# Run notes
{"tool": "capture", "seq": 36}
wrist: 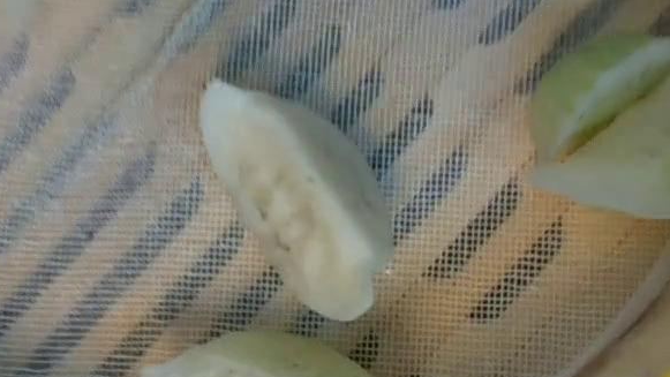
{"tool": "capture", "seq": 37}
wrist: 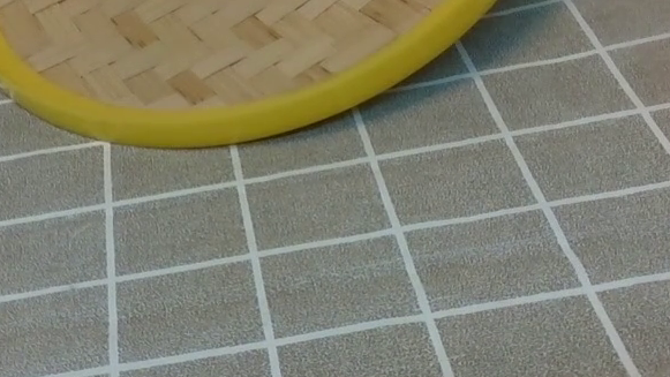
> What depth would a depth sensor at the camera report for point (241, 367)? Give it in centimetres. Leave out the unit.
30.1
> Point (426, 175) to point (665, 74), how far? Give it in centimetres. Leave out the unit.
10.1
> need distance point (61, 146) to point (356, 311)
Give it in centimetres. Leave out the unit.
14.3
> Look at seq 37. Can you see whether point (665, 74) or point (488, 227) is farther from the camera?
point (665, 74)
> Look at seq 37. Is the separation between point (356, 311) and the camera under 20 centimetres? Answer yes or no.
No.
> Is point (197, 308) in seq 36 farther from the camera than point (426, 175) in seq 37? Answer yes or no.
No.
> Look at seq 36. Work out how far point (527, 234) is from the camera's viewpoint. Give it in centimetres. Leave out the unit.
24.3
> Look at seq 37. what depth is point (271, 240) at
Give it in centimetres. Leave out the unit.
34.2
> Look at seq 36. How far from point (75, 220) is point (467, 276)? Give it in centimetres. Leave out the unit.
9.2
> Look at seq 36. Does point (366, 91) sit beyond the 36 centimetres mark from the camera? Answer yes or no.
No.
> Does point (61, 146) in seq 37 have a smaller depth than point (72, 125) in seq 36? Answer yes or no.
No.
